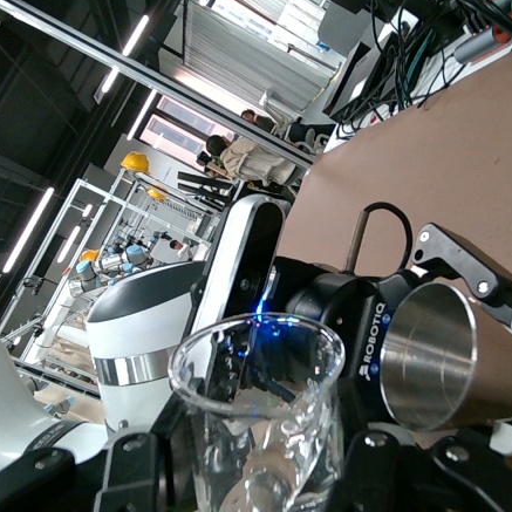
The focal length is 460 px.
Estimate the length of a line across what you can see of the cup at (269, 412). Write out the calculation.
True size ~ 4.3 cm
Edge pixels: (188, 412), (336, 412)
Size in pixels = 336 - 188 = 148 px
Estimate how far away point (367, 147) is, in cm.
97.2
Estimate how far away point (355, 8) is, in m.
1.024
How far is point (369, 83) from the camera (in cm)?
106.5
